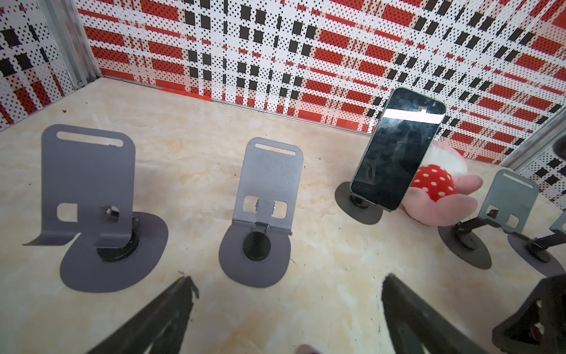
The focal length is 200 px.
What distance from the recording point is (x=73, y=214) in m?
0.158

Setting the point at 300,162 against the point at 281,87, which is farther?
the point at 281,87

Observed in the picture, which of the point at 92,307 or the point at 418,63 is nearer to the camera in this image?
the point at 92,307

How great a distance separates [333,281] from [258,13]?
478 mm

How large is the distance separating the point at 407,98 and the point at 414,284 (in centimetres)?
22.6

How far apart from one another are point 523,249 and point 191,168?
23.09 inches

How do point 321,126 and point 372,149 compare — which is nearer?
point 372,149

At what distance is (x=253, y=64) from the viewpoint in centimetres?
47.6

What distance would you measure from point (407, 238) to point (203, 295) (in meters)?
0.293

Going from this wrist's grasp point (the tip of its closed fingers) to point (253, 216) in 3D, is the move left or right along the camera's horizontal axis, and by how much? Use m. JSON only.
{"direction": "left", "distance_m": 0.033}

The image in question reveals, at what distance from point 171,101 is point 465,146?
0.831m

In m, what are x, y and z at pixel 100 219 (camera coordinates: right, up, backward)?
(-0.153, -0.034, -0.162)

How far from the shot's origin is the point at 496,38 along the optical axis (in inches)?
17.67

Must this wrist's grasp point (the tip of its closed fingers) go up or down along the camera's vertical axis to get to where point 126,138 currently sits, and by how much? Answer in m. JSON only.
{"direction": "up", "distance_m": 0.078}

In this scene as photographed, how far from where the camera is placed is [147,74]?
0.474 m

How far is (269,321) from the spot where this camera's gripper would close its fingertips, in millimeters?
130

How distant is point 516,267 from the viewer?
12.69 inches

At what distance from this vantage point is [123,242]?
16.4 cm

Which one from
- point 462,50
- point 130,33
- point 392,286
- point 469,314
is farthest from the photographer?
point 462,50

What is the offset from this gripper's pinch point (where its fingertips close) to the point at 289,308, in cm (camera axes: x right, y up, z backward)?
(0.2, -7.8, -11.1)

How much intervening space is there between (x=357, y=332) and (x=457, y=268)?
0.656 feet

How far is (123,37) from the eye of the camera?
42.3 centimetres

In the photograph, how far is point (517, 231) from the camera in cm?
28.2

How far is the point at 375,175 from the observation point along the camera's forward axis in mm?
278

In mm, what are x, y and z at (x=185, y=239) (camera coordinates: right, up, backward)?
(-117, -70, -228)

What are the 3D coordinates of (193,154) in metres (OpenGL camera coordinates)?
(-0.155, 0.031, -0.328)

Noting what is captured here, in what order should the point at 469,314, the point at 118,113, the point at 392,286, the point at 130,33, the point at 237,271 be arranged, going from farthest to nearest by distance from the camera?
the point at 130,33, the point at 118,113, the point at 469,314, the point at 237,271, the point at 392,286
